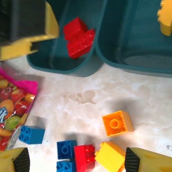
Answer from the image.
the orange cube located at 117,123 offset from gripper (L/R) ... 6.1 cm right
